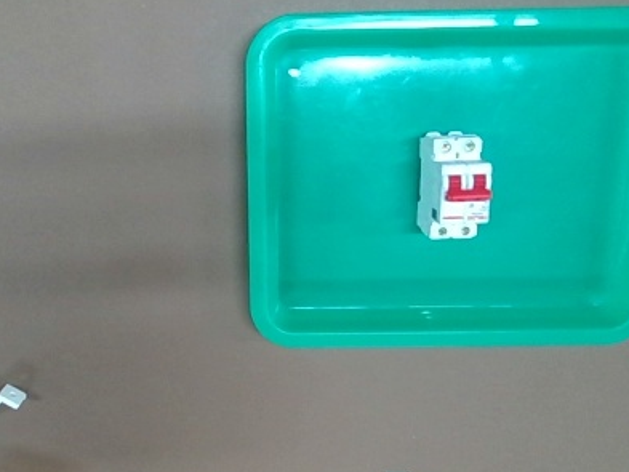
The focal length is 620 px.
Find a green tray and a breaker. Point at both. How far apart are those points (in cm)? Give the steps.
Green tray: pixel (576, 95), depth ≈ 48.3 cm
Breaker: pixel (455, 183), depth ≈ 44.1 cm
Difference across the image ≈ 13.4 cm
Depth difference = 48.3 − 44.1 = 4.2 cm
Distance = √(difference across the image² + depth difference²) = √(13.4² + 4.2²) = 14.0 cm
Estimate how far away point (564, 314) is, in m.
0.524
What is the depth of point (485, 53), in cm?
47.7
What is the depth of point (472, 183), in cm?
44.0
